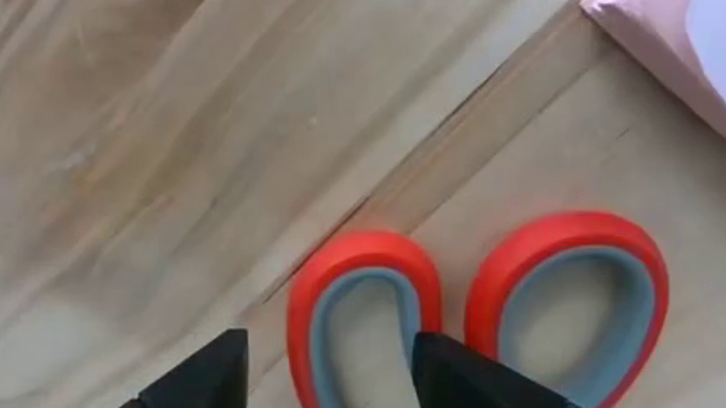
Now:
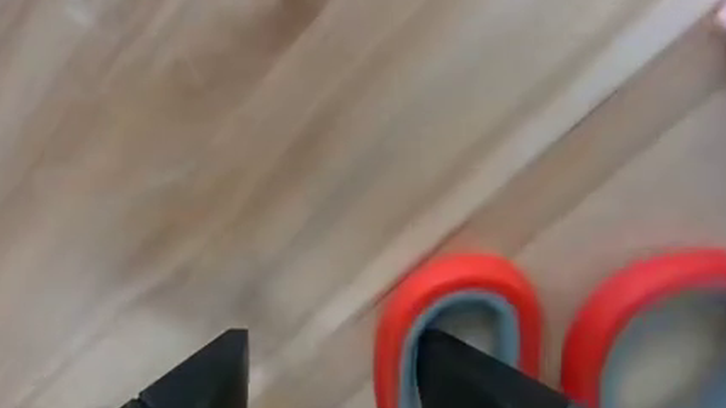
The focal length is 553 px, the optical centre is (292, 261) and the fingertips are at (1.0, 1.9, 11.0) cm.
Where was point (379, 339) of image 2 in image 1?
[289, 317]
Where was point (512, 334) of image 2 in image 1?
[414, 307]
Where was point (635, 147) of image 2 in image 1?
[516, 125]
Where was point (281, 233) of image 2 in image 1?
[186, 214]
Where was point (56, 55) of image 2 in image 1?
out of view
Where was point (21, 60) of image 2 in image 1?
out of view
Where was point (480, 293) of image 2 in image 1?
[381, 269]
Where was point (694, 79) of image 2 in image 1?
[566, 59]
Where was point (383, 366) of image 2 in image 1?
[295, 343]
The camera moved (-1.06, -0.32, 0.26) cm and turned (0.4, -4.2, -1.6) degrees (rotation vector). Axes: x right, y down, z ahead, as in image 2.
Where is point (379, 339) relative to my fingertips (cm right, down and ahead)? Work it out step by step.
In image 1: (289, 317)
Lens distortion: small
Without the rotation = (289, 317) rotated by (-0.4, 4.2, 1.6) degrees = (328, 321)
Shift in x = 328 − 379 = -51 px
Pixels from centre = 328 − 292 = 36 px
Depth = (focal length × move right − pixels from centre × move ahead) ÷ shift = (553 × (-1.06) − 36 × 0.26) ÷ (-51) = (-586.18 − 9.36) ÷ (-51) = -595.54 ÷ (-51) = 11.7 cm
Right of the camera = (x − centre x) × depth ÷ focal length = (379 − 292) × 11.7 ÷ 553 = 1.8 cm
Down from the camera = (y − centre y) × depth ÷ focal length = (339 − 261) × 11.7 ÷ 553 = 1.7 cm
From the fingertips = (right, down, depth) − fingertips = (1.8, 1.7, 11.7) − (1.0, 1.9, 11.0) = (0.8, -0.2, 0.7) cm
Between the fingers? maybe
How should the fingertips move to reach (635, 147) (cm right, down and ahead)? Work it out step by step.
In image 1: (516, 125)
Lens distortion: small
Without the rotation = (516, 125) rotated by (-0.4, 4.2, 1.6) degrees = (568, 132)
Shift in x = 568 − 635 = -67 px
Pixels from centre = 568 − 292 = 276 px
Depth = (focal length × move right − pixels from centre × move ahead) ÷ shift = (553 × (-1.06) − 276 × 0.26) ÷ (-67) = (-586.18 − 71.76) ÷ (-67) = -657.94 ÷ (-67) = 9.8 cm
Right of the camera = (x − centre x) × depth ÷ focal length = (635 − 292) × 9.8 ÷ 553 = 6.1 cm
Down from the camera = (y − centre y) × depth ÷ focal length = (147 − 261) × 9.8 ÷ 553 = -2.0 cm
From the fingertips = (right, down, depth) − fingertips = (6.1, -2.0, 9.8) − (1.0, 1.9, 11.0) = (5.1, -3.9, -1.2) cm
Between the fingers? no
